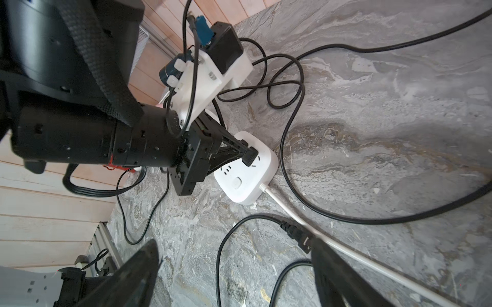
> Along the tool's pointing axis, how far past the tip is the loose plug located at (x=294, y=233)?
8.1 cm
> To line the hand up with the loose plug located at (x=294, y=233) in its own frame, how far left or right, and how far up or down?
6.8 cm to the right, then 8.7 cm down
